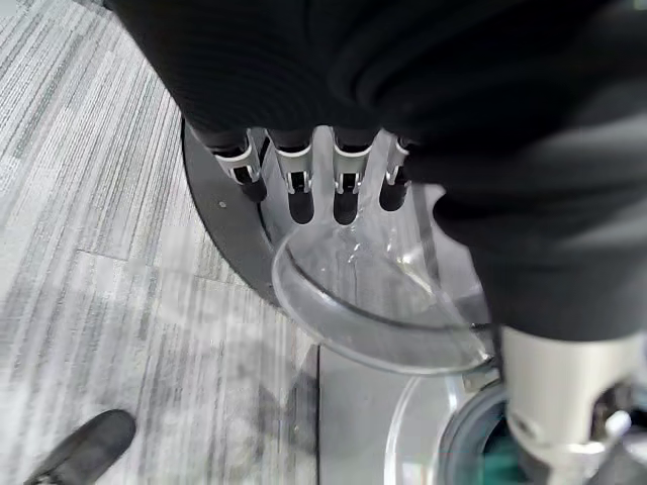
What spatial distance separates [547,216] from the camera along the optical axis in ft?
0.214

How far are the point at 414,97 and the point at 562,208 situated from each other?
0.120ft

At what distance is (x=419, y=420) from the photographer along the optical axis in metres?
0.463

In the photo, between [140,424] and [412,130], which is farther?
[140,424]

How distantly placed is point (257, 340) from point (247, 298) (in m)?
0.093

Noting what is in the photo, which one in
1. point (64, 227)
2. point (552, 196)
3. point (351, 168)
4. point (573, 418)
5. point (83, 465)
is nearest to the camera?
point (552, 196)

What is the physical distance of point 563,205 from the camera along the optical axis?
6.3 cm

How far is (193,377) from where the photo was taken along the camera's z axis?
578 millimetres

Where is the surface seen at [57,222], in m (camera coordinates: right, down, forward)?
(-0.468, -0.068, 0.545)

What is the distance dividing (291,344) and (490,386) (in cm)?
42.4

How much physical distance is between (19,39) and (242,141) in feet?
2.903

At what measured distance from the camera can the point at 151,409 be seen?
0.523 m

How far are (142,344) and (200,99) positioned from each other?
58.2 cm

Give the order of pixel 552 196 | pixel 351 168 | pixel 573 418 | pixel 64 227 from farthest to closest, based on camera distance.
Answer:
pixel 64 227 → pixel 351 168 → pixel 573 418 → pixel 552 196

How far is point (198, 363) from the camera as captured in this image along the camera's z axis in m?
0.591

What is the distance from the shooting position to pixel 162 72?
7.3 cm

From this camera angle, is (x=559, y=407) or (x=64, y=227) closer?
(x=559, y=407)

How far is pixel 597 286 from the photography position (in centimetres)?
7.1

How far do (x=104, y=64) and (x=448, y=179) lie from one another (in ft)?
3.096

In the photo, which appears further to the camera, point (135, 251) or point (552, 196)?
point (135, 251)

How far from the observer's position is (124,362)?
52.6cm

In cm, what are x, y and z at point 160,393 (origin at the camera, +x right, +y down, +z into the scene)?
(-28.7, 22.2, 53.9)

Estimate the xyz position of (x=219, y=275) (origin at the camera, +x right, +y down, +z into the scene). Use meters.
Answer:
(-0.238, 0.028, 0.683)
